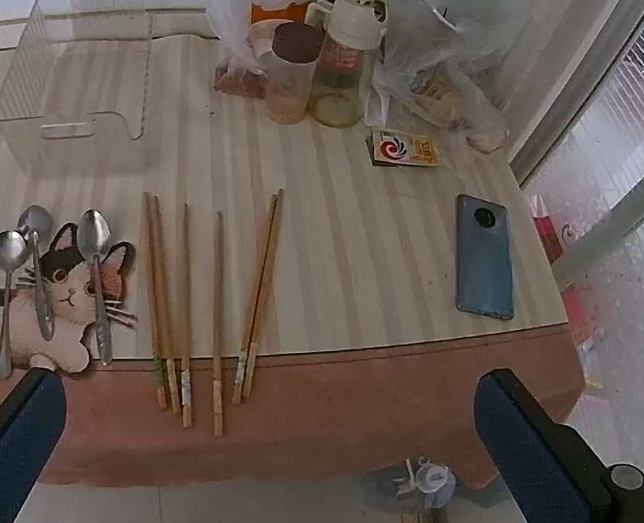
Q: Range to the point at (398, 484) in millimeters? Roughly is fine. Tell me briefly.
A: About 948 mm.
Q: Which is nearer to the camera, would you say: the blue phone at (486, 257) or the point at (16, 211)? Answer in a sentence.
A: The point at (16, 211) is nearer the lens.
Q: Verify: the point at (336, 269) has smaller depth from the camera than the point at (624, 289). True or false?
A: True
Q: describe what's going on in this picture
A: a gripper is held over a table with a striped cover, where chopsticks and spoons are laid out near the front edge and containers and plastic bags sit at the back.
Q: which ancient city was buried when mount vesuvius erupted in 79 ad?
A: pompeii was buried by that eruption, along with nearby towns like herculaneum.
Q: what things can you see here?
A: there are spoons, chopsticks, a phone, a cat-shaped picture, a wire rack, a couple of containers, plastic bags and a small colorful packet on a covered table.
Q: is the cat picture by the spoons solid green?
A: no, it's mostly pinkish and white
